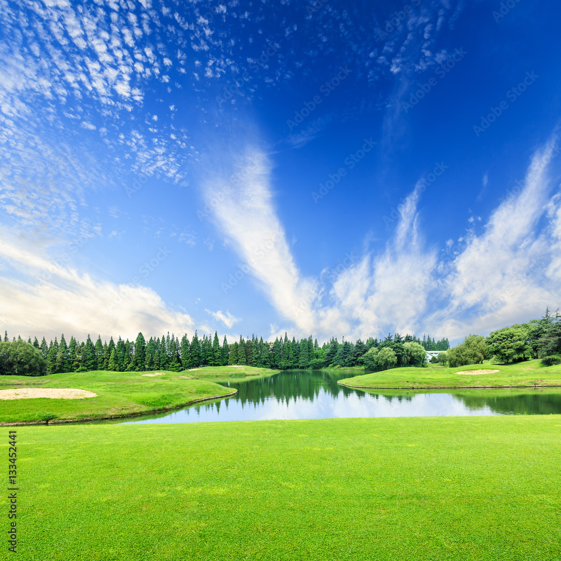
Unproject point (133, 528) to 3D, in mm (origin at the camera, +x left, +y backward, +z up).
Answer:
(3142, -6363, -5297)

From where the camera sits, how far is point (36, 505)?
7.30m

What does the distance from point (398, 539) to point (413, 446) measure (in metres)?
6.41

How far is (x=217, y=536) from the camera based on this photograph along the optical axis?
20.0ft

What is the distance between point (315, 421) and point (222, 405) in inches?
1067

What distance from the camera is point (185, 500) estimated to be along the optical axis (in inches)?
296

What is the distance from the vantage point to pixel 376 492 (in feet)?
25.0

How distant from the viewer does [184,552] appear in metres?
5.62

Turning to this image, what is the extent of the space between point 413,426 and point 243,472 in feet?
34.0

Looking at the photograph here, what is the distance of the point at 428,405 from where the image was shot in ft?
116

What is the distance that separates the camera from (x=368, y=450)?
11.0 m

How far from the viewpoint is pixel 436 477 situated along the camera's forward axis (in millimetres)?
8477

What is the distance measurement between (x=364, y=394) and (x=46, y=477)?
157ft

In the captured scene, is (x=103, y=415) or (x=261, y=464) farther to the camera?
(x=103, y=415)

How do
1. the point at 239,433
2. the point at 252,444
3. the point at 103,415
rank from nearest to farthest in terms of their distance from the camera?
the point at 252,444, the point at 239,433, the point at 103,415

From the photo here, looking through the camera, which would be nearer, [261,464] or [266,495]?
[266,495]

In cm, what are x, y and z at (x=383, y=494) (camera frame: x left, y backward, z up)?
(-260, -754, -541)

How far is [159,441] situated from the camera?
43.0ft

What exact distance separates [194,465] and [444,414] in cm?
2730

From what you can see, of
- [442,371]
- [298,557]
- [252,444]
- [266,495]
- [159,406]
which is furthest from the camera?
[442,371]

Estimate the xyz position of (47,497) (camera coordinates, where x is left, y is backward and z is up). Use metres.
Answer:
(6.03, -7.73, -5.62)

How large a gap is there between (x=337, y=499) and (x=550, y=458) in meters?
8.04

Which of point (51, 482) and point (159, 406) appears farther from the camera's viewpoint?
point (159, 406)
